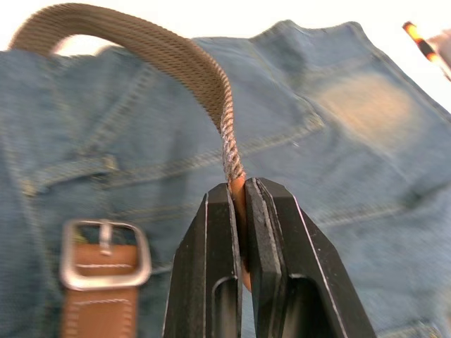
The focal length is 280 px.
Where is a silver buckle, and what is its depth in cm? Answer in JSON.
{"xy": [74, 281], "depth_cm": 12.6}
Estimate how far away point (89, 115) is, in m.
0.206
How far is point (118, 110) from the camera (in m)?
0.216
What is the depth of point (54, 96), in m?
0.201
